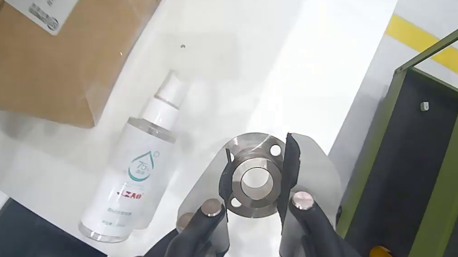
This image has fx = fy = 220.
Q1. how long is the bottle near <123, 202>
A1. Around 147 mm

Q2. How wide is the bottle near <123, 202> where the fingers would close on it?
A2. Around 49 mm

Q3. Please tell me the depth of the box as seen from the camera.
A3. Around 148 mm

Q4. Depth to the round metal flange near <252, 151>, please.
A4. Around 122 mm

